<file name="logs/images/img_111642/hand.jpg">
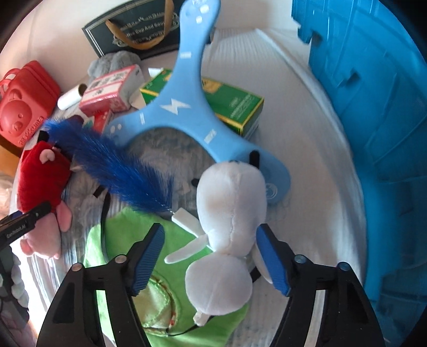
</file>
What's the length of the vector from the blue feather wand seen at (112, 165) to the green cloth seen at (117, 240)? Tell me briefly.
It's about 0.084 m.
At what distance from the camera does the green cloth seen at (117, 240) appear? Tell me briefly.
Depth: 0.154 m.
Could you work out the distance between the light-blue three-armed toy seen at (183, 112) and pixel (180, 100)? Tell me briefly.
Roughly 0.014 m.
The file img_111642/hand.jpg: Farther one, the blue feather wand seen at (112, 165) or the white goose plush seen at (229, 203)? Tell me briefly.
The blue feather wand is the farther one.
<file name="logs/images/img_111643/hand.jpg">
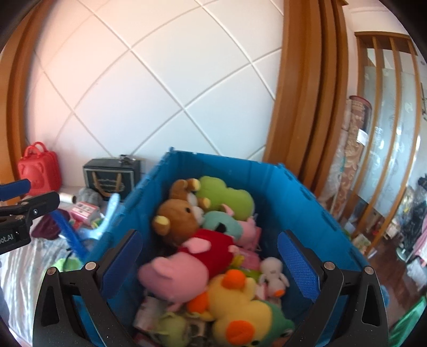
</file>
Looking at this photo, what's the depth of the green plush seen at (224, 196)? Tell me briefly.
That's 0.494 m.
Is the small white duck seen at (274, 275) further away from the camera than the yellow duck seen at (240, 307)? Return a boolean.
True
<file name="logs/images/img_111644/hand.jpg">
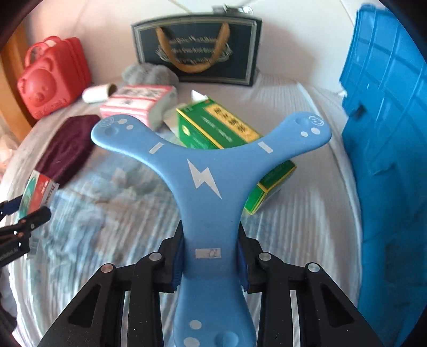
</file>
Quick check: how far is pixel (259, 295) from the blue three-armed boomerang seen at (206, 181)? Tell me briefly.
Looks like 0.126 m.
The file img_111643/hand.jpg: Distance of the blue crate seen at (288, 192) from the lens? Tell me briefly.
Approximately 0.453 m.
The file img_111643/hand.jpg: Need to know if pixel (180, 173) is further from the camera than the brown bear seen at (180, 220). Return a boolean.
True
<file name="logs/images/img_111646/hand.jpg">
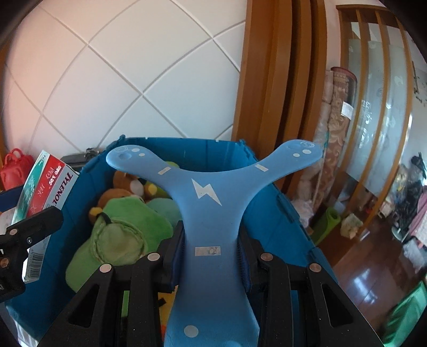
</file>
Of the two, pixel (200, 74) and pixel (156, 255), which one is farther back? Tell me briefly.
Pixel (200, 74) is deeper.
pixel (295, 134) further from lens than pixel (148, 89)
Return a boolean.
True
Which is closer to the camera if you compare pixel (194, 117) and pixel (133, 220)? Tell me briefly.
Pixel (133, 220) is nearer the lens.
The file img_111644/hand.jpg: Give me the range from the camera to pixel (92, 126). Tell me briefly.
I'd say 0.243 m.
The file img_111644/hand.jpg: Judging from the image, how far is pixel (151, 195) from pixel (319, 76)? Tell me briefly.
About 0.579 m, straight-line.
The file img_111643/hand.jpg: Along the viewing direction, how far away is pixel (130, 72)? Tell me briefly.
Depth: 0.560 m.
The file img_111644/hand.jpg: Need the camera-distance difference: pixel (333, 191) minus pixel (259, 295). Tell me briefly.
Pixel (333, 191) is 0.059 m farther back.
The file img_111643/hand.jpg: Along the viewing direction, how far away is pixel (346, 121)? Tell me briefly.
The camera is 0.757 m from pixel (346, 121).
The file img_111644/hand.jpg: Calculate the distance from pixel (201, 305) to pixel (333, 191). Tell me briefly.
Estimated: 0.223 m.
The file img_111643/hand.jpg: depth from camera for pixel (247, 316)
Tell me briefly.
Estimated at 0.182 m.
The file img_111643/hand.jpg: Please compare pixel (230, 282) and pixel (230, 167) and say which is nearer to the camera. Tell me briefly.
Pixel (230, 282) is closest.
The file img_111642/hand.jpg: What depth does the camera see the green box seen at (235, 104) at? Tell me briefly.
Somewhere near 0.149 m.
